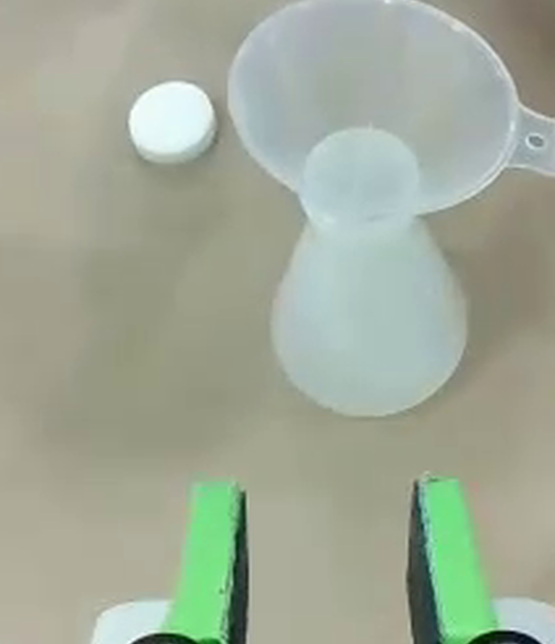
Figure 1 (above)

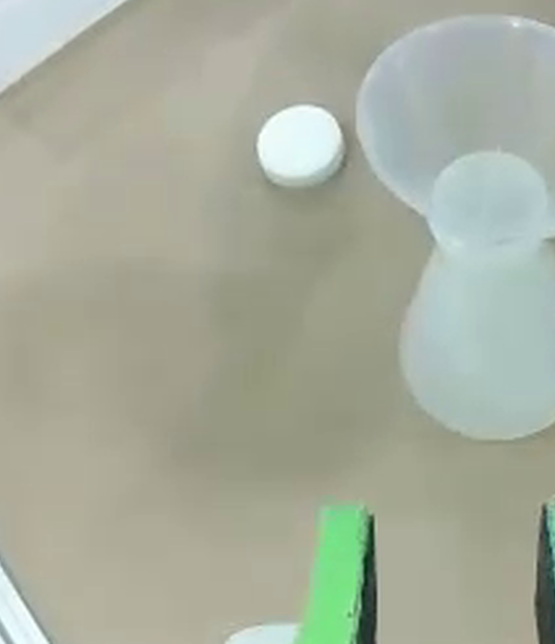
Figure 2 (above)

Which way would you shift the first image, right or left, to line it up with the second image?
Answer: Right.
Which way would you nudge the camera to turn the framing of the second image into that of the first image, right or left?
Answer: Right.
